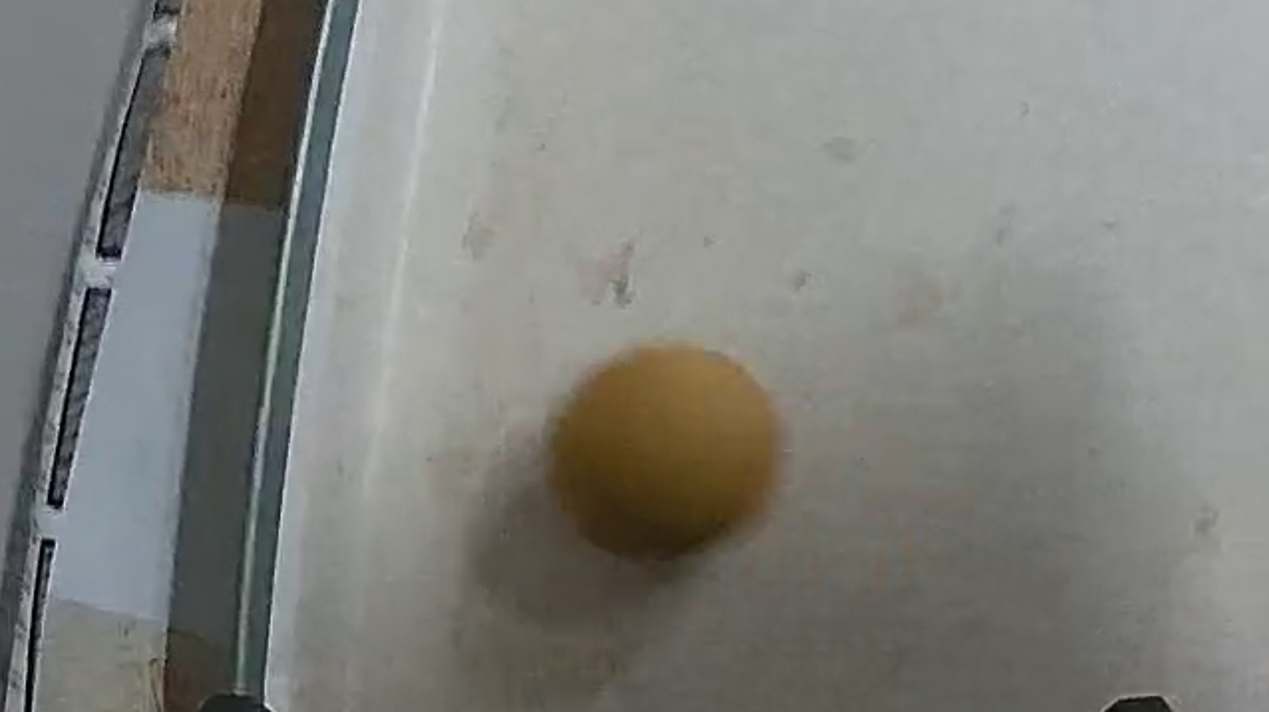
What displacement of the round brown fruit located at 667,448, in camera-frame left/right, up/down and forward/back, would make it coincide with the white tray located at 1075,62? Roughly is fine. Right by 6 cm, then up by 5 cm, then forward by 3 cm
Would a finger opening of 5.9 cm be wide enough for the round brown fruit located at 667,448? Yep
